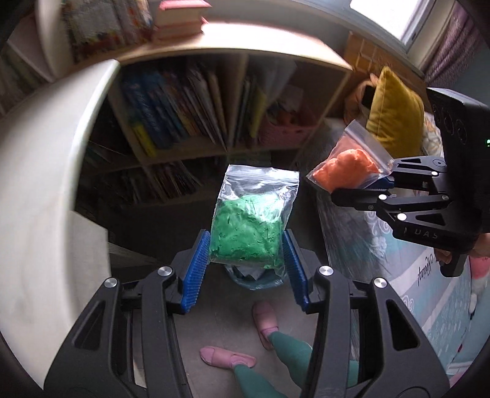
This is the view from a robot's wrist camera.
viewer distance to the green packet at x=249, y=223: 11.6 cm
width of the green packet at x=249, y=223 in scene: 4.8 cm
